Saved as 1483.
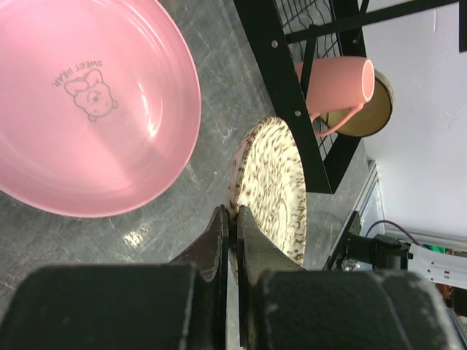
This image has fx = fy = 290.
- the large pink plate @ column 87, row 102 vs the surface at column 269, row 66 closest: large pink plate @ column 87, row 102
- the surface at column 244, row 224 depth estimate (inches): 4.4
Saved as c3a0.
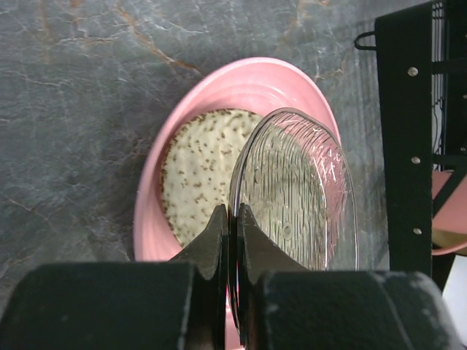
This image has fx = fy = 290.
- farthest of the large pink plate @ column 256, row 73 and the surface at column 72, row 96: large pink plate @ column 256, row 73
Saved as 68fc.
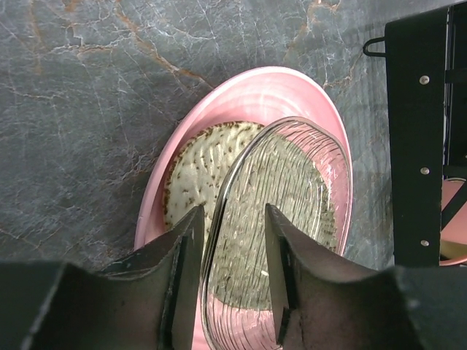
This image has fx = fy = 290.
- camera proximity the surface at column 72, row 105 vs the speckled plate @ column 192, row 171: surface at column 72, row 105
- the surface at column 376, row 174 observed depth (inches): 14.3
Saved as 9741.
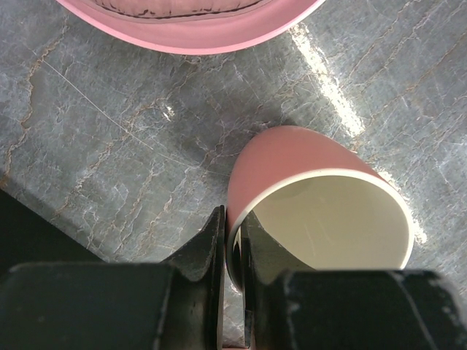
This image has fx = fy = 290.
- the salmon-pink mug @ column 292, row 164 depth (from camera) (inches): 4.6
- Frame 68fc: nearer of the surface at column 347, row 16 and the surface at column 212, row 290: surface at column 212, row 290
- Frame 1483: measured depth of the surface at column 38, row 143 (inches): 8.2
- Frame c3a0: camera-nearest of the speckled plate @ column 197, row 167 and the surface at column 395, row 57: speckled plate @ column 197, row 167
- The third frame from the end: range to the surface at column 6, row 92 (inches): 4.6
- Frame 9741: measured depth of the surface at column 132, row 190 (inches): 8.5
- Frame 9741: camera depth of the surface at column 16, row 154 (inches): 7.6
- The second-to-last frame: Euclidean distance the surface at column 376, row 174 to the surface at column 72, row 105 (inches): 13.7
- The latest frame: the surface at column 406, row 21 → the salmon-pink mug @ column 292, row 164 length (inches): 5.8
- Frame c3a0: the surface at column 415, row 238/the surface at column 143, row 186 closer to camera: surface at column 143, row 186
